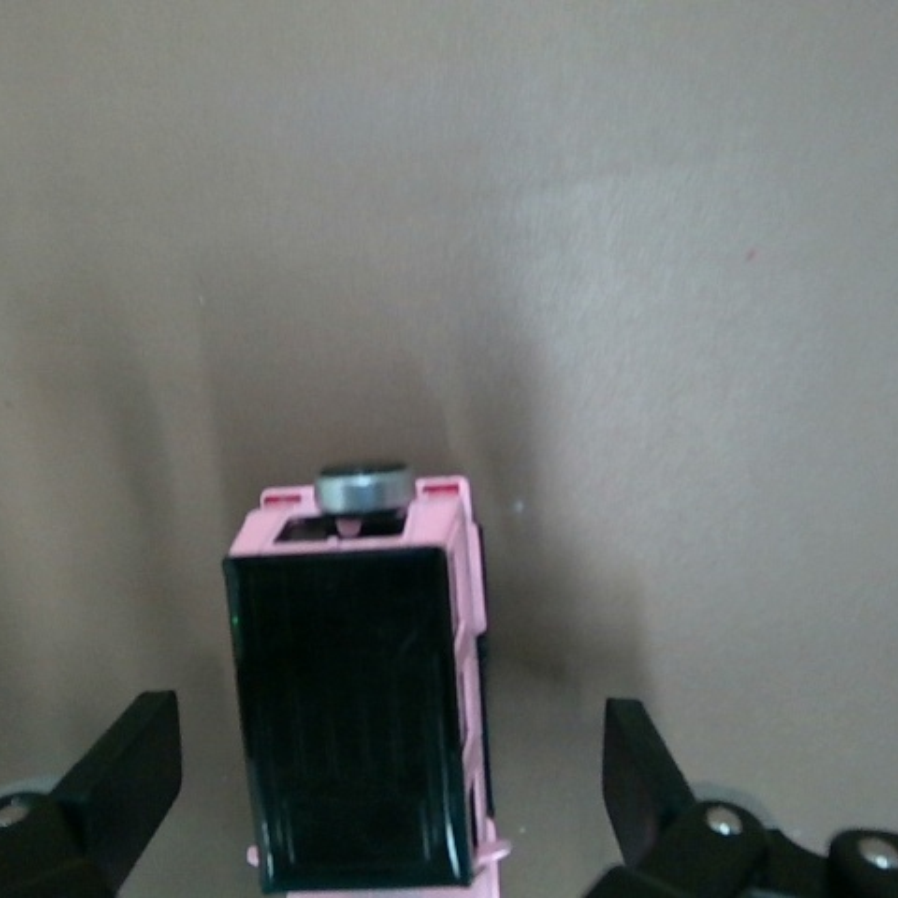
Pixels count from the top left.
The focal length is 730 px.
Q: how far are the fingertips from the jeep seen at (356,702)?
About 32 mm
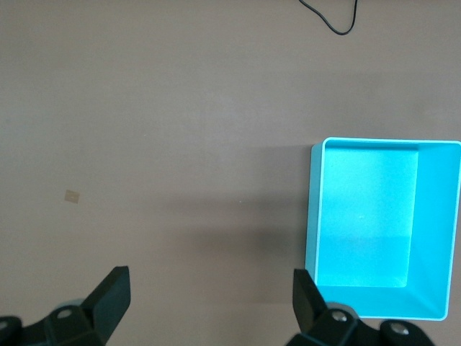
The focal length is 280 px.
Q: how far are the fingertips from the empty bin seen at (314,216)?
About 390 mm
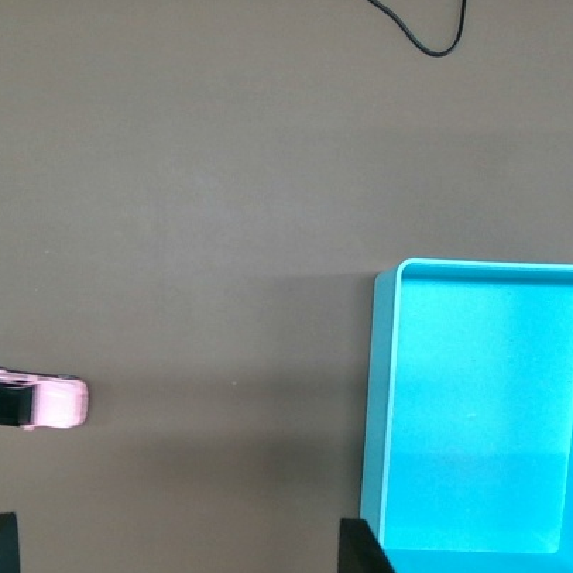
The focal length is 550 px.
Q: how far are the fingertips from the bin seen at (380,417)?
About 381 mm
